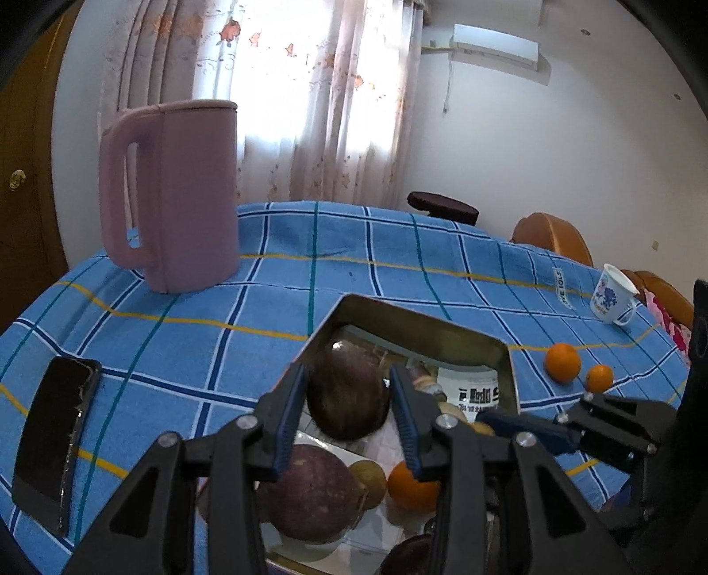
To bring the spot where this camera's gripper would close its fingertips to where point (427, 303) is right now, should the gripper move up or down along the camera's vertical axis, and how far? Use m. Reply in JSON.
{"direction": "up", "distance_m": 0.033}

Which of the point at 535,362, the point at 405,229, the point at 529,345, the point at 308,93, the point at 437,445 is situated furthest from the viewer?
the point at 308,93

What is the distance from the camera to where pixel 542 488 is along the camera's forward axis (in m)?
0.046

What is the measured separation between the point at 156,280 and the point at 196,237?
0.228ft

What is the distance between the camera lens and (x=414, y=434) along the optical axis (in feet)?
0.241

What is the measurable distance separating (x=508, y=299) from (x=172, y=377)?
42.3 cm

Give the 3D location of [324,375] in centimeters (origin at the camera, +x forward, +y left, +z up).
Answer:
(10.7, 0.9, -3.0)

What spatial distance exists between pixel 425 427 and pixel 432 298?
268 mm

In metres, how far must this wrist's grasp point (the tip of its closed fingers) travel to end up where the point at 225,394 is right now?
0.100

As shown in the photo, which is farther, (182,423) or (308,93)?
(308,93)

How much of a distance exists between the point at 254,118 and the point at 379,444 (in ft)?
3.853

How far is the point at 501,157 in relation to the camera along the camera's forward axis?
1.883 meters

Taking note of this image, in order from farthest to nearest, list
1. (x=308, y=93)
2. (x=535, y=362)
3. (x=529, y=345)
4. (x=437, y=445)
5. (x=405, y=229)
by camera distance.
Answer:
1. (x=308, y=93)
2. (x=405, y=229)
3. (x=529, y=345)
4. (x=535, y=362)
5. (x=437, y=445)

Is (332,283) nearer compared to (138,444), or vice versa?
(138,444)

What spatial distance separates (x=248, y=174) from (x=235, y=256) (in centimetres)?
88.5

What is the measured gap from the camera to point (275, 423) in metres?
0.078

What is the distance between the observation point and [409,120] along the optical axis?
6.330 ft

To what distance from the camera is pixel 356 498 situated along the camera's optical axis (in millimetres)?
98

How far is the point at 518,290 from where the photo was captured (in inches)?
15.10

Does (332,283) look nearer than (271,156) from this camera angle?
Yes

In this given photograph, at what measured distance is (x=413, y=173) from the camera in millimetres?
2340

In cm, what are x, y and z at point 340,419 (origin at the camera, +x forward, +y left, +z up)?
(9.8, 0.2, -4.5)

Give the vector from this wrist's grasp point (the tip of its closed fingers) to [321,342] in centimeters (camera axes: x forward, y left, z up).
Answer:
(7.2, 1.8, 0.5)

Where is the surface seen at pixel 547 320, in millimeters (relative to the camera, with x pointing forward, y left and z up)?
(322, -300, -27)

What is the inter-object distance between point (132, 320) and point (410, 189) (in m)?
2.610

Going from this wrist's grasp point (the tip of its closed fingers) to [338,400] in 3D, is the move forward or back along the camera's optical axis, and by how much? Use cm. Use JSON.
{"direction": "back", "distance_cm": 3.0}

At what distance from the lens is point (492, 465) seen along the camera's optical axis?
0.200ft
